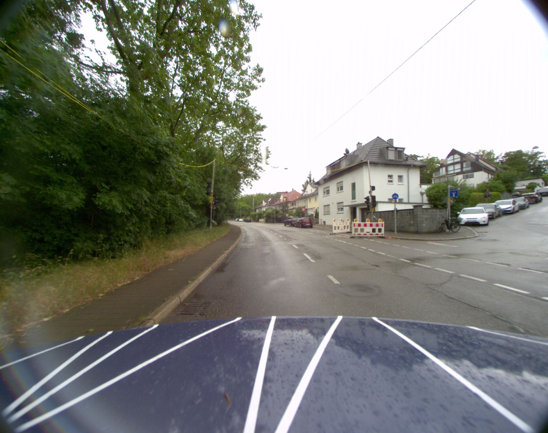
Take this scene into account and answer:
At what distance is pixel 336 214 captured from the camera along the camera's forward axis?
1149 inches

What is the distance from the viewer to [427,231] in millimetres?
13215

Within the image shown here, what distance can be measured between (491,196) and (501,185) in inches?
295

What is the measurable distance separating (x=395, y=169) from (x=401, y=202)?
163 inches

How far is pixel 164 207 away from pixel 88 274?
628cm

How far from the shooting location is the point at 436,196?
19750 mm

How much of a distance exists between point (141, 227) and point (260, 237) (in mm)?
9688

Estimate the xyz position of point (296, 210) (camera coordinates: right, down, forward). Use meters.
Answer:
(6.51, -1.72, 55.70)

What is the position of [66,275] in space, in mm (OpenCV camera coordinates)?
(-4355, 1241, 4118)

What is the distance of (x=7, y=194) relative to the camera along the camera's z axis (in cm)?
322

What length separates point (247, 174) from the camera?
24.8 meters

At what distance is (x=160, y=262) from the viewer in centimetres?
626

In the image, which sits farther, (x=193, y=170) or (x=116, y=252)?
(x=193, y=170)

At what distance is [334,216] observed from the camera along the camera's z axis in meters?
29.6

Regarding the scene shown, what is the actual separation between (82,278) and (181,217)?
532 centimetres

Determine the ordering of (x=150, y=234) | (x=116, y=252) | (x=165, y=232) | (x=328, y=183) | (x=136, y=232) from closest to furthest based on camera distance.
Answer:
(x=116, y=252)
(x=136, y=232)
(x=150, y=234)
(x=165, y=232)
(x=328, y=183)

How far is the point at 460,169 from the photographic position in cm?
4943

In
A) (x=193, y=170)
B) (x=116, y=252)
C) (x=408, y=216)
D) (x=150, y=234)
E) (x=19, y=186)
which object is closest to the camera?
(x=19, y=186)

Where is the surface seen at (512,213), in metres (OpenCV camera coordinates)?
(26.48, -0.28, 21.68)

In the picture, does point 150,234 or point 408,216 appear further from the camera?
point 408,216

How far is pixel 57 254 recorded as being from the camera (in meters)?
5.12

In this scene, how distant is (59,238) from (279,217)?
47035 millimetres
